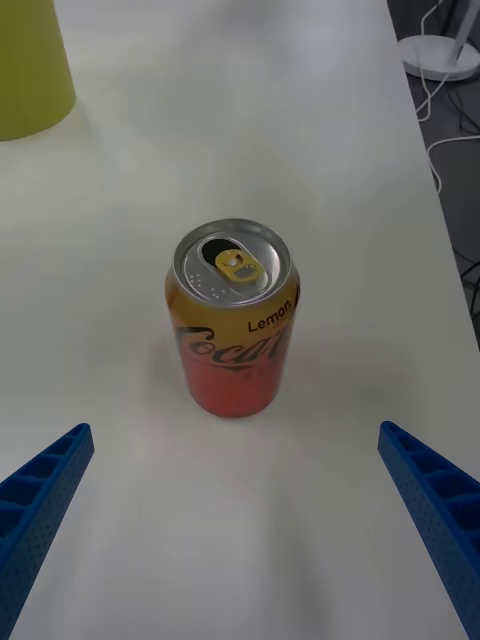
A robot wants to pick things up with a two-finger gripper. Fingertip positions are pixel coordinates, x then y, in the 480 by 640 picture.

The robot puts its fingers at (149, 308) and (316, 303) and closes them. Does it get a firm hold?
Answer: Yes

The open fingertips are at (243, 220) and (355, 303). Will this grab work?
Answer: No

